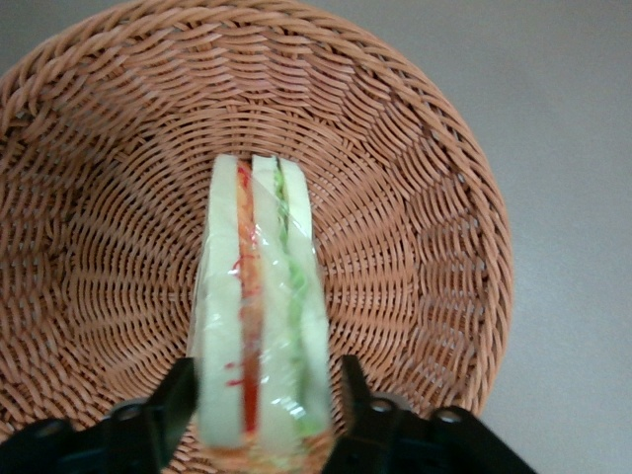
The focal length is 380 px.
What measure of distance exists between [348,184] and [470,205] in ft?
0.234

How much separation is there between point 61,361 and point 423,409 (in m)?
0.219

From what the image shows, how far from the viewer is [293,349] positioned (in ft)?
0.511

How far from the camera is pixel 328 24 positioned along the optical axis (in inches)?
7.03

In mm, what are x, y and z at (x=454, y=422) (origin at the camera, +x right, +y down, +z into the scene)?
(37, 48, 102)

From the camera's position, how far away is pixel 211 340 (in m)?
0.151

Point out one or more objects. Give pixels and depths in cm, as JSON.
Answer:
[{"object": "sandwich", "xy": [262, 307], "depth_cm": 15.8}]

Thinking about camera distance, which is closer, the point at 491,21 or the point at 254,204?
the point at 254,204

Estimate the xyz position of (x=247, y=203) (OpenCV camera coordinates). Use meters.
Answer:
(-0.033, -0.017, 0.175)

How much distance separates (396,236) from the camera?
9.18 inches

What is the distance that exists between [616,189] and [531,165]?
0.058 m

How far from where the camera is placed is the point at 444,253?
0.218m

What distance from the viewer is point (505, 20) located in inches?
9.04

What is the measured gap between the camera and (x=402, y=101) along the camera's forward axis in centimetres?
19.0

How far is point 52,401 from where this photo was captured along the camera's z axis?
22.2 cm

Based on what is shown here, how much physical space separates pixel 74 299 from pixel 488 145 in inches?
10.85

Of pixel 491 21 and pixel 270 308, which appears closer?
pixel 270 308

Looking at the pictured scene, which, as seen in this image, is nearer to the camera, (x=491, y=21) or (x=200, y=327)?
(x=200, y=327)
